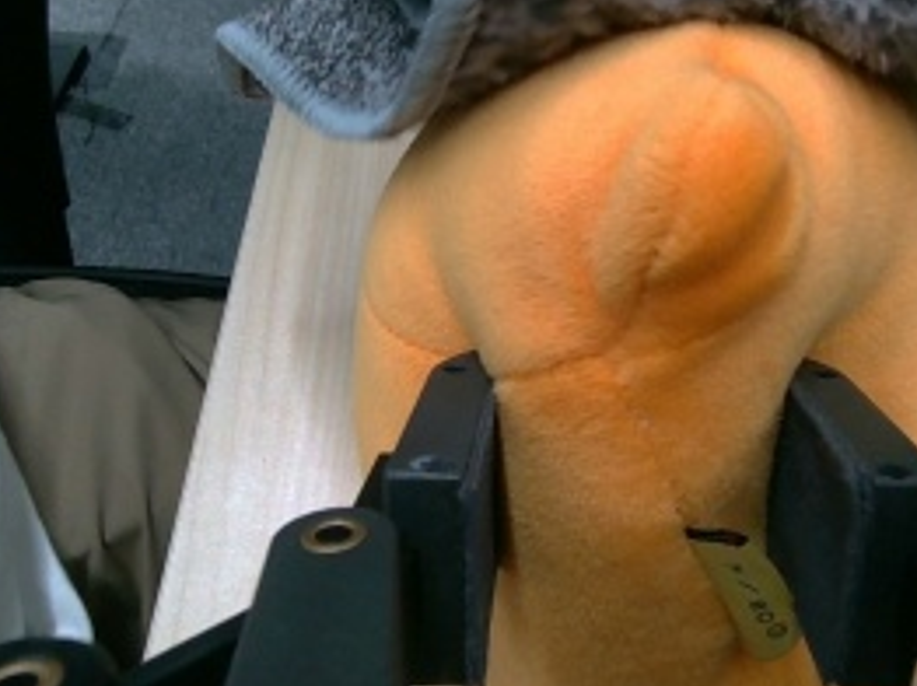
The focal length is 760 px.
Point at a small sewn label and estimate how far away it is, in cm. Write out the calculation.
Position in the image: (750, 582)
Edges: (720, 529), (784, 653)
Span in pixels = sqrt((784 - 720)**2 + (653 - 529)**2) = 140 px
Actual span ~ 1.7 cm
Distance = focal length * actual span / span in pixels = 760 * 1.7 / 140 = 9.2 cm
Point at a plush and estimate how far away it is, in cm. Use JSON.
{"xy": [673, 215], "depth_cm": 7.6}
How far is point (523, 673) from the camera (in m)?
0.095
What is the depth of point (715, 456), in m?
0.085
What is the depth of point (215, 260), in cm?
106.0
